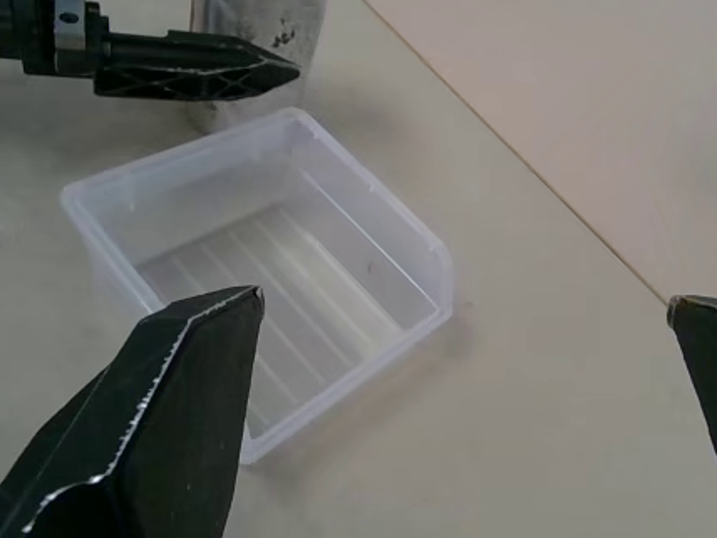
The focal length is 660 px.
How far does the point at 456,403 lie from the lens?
0.860 ft

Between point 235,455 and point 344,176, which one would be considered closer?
point 235,455

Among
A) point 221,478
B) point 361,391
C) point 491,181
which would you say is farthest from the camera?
point 491,181

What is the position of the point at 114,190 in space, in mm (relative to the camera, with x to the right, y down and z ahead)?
(-88, -29, 246)

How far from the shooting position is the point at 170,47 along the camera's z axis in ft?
0.819

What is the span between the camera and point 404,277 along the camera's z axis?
28.8cm

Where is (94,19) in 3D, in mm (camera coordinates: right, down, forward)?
(-92, -88, 235)

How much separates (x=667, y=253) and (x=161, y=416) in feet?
1.109

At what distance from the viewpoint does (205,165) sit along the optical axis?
0.271 meters

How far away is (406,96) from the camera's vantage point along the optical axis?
38.4 cm

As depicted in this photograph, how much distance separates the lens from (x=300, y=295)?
0.281 meters

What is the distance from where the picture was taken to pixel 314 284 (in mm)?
285

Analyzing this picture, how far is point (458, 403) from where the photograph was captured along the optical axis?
0.262 metres

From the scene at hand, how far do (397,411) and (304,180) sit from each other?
0.115 meters

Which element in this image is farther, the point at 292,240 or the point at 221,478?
the point at 292,240

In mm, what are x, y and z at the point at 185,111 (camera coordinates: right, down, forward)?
(-84, -77, 326)

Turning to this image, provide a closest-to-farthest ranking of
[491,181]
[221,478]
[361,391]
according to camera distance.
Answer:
[221,478] → [361,391] → [491,181]

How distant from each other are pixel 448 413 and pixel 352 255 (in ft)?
0.275

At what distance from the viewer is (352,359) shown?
0.266 metres

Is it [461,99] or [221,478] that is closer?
[221,478]

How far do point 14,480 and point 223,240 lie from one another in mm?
232

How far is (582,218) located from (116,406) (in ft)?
1.065

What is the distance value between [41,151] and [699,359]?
0.276 meters
